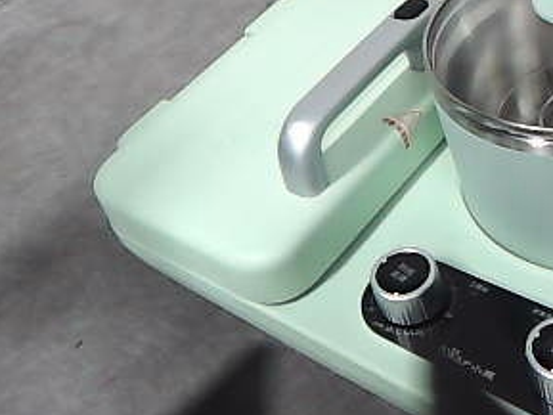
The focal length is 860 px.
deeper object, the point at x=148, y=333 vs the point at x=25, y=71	the point at x=25, y=71
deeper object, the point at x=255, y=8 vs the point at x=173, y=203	the point at x=255, y=8
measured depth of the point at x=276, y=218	45.3 cm
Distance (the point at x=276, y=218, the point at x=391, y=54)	10.9 cm
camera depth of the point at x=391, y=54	46.0 cm
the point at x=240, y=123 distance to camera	52.0 cm
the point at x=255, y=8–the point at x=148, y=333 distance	36.1 cm
